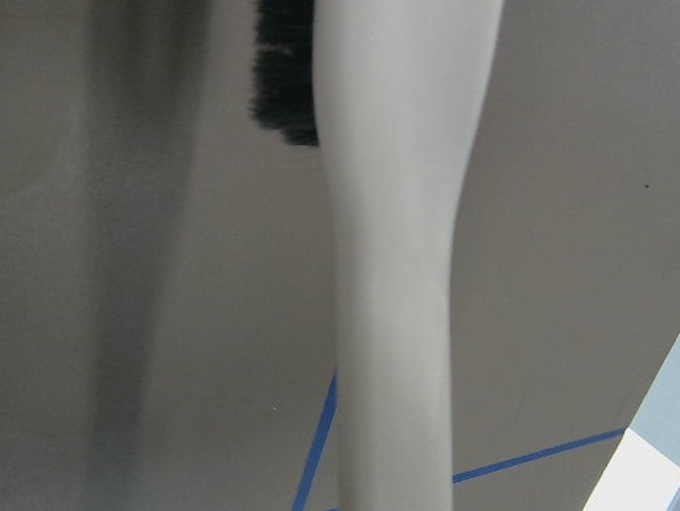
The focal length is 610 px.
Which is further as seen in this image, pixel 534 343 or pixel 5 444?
pixel 534 343

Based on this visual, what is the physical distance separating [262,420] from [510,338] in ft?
0.66

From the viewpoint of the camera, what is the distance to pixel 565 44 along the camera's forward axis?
1.127 feet

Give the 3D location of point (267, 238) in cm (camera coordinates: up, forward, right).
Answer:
(0.9, 30.4, -3.6)

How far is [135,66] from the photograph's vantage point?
0.23 meters

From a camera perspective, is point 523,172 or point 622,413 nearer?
point 523,172

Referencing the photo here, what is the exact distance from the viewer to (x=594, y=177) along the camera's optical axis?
16.37 inches

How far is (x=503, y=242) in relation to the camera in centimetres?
39.9

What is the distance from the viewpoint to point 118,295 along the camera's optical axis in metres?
0.28

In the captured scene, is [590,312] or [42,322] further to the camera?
[590,312]

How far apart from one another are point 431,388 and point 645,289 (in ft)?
1.62

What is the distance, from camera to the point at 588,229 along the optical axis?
1.447 feet

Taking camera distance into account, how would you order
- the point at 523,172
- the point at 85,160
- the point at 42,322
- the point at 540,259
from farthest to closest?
1. the point at 540,259
2. the point at 523,172
3. the point at 42,322
4. the point at 85,160

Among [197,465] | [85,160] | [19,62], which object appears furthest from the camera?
[197,465]

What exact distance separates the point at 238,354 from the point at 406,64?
0.859 feet

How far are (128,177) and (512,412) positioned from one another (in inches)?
14.97

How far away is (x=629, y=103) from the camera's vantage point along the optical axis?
39.8cm

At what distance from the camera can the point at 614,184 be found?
1.416 ft

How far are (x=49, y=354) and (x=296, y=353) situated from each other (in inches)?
5.16

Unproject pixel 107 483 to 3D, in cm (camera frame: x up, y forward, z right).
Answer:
(-12.1, 32.6, -12.3)

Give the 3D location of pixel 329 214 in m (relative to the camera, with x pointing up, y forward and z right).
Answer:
(0.021, 0.317, -0.006)

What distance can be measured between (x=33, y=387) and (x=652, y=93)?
407mm

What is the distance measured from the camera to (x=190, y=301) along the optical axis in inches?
11.76
